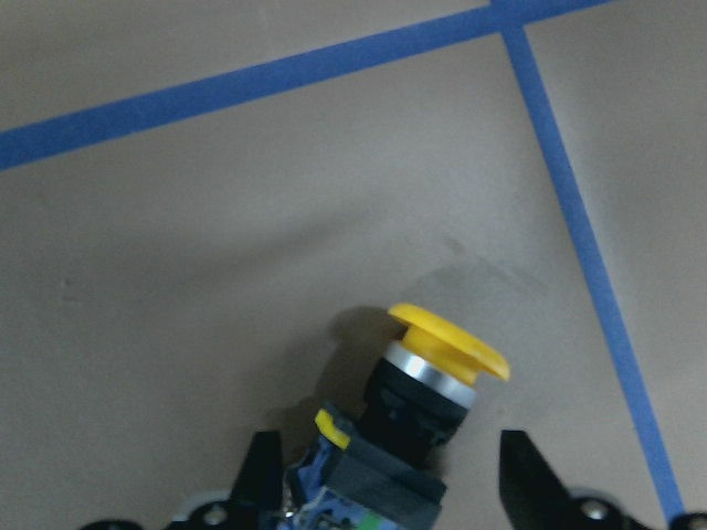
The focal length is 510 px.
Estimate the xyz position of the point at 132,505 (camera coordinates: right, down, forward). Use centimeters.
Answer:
(-6.3, 6.8, 14.3)

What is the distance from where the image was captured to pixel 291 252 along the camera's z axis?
6.26 inches

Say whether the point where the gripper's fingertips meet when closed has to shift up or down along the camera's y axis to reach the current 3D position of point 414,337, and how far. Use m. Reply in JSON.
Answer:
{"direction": "up", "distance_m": 0.039}

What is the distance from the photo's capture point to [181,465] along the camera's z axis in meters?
0.15

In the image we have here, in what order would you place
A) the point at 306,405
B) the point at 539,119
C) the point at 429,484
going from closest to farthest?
the point at 429,484
the point at 306,405
the point at 539,119

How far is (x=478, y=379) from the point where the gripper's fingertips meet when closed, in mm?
38

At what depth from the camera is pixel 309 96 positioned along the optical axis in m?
0.16

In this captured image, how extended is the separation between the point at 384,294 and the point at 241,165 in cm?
6.1

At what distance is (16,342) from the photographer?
0.14 meters

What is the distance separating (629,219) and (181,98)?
0.17 m

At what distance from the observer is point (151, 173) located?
0.488 ft

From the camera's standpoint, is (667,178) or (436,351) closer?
(436,351)

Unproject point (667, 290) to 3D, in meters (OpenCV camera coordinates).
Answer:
(0.121, 0.010, 0.200)

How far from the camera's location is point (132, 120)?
14.8 cm

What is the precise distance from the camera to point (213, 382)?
5.94 inches

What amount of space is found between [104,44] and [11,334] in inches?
3.35

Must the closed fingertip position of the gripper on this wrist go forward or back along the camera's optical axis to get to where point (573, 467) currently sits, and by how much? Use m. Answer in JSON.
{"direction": "forward", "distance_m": 0.024}

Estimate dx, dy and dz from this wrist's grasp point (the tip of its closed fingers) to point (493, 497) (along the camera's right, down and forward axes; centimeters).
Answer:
(3.4, 2.1, 1.4)

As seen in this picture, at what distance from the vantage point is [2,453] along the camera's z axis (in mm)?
135

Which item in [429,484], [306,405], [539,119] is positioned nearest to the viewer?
[429,484]

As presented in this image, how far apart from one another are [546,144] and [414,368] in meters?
0.10

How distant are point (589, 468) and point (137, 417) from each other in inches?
6.13

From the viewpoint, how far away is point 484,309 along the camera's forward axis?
177 millimetres

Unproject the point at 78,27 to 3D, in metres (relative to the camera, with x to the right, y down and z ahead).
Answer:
(-0.079, -0.068, 0.145)

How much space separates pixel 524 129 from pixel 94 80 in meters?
0.14

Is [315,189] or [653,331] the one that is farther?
[653,331]
